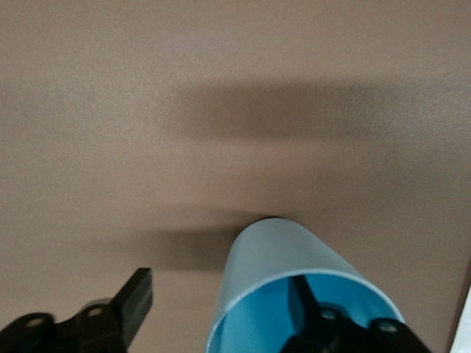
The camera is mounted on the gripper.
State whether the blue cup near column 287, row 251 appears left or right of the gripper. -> Easy: right.
